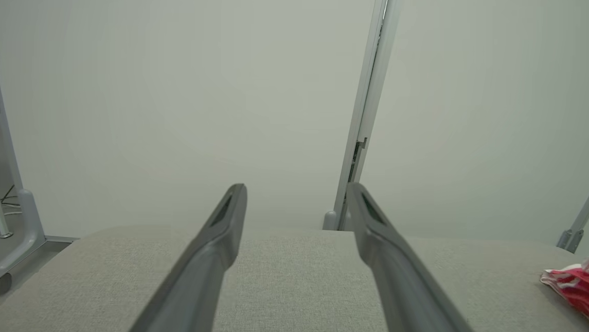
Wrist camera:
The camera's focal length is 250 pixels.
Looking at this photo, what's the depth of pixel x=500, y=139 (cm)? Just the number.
79.9

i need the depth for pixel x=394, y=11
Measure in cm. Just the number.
67.0

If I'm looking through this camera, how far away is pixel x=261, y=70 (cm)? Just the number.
68.5

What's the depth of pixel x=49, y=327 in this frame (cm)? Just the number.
26.2

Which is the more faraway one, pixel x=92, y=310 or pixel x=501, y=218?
pixel x=501, y=218

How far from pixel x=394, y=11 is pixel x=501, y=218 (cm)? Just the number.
83.5

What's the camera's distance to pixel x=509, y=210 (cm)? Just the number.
89.0

